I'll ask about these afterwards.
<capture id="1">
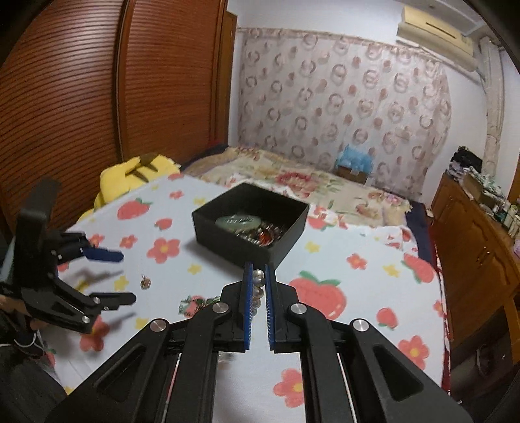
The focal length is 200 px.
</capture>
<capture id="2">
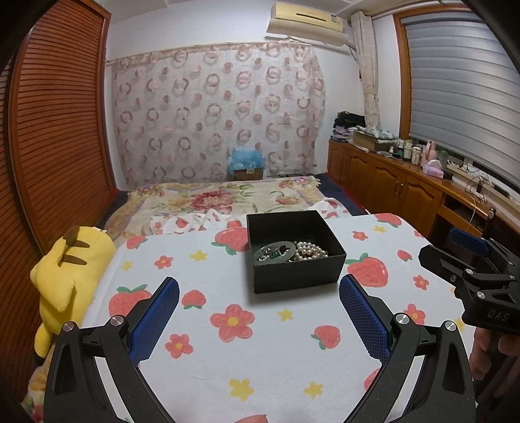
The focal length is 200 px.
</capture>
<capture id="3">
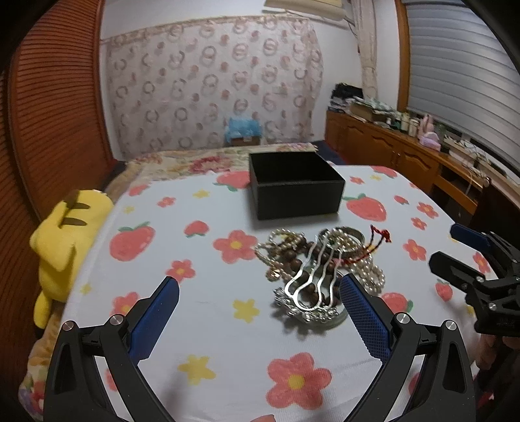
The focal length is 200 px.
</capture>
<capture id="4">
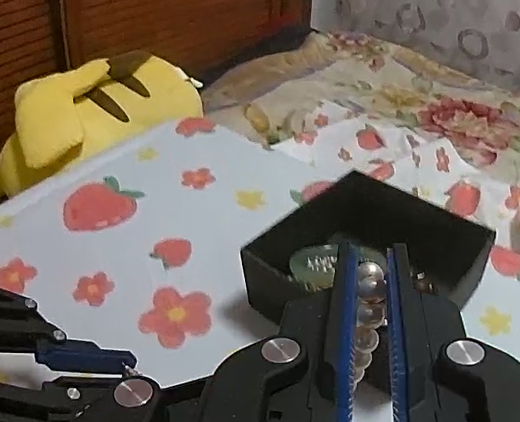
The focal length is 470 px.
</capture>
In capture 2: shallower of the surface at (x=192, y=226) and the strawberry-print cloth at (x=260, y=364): The strawberry-print cloth at (x=260, y=364).
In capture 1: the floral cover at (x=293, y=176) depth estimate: 127.0 cm.
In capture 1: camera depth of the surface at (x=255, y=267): 24.8 cm.
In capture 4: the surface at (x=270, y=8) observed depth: 136.5 cm.
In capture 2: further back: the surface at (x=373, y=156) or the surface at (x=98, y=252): The surface at (x=373, y=156).
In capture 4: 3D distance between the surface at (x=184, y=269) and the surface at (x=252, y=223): 7.8 cm.
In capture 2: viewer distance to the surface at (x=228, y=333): 21.4 cm.
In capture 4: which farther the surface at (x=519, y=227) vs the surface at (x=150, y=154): The surface at (x=519, y=227).
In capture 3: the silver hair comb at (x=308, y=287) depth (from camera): 18.8 cm.
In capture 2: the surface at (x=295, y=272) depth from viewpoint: 25.1 cm.
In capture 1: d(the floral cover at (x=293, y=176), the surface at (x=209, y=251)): 107.6 cm.
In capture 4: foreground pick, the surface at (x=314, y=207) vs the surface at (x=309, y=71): The surface at (x=314, y=207).
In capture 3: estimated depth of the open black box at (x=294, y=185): 25.4 cm.
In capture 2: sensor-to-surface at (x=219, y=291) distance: 27.1 cm.
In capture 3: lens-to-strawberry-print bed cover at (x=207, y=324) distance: 16.4 cm.
